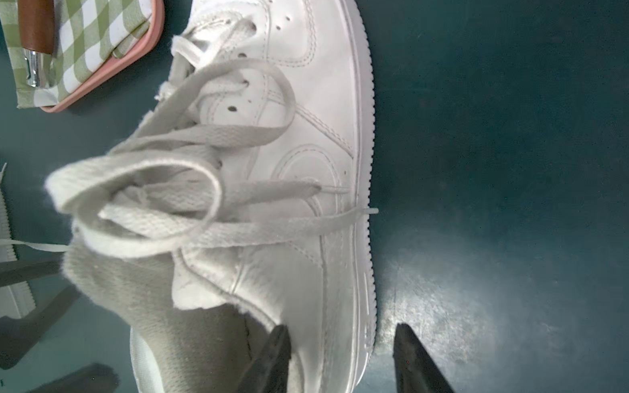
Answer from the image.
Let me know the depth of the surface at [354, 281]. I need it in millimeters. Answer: 139mm
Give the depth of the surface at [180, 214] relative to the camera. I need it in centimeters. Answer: 10.4cm
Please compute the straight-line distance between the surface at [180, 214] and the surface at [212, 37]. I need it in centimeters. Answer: 10.6cm
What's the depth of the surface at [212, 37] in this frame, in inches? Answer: 6.2in
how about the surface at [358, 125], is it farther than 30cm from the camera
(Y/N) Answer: N
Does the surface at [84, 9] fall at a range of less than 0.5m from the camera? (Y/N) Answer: Y
